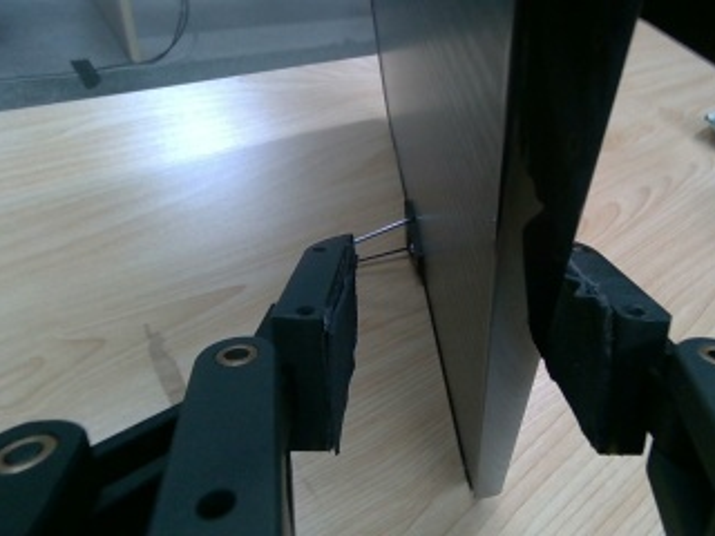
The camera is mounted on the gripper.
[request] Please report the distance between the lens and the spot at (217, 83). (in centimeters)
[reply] Approximately 39.2 centimeters.
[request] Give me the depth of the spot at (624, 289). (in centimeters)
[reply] The camera is 8.0 centimeters from the spot at (624, 289).
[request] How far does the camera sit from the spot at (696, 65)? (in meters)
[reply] Approximately 0.580 meters.
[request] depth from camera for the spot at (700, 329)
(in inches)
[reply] 12.0 inches from the camera.
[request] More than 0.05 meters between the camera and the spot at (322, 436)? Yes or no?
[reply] Yes.
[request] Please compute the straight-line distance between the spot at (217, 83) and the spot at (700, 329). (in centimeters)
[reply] That's roughly 39.6 centimeters.
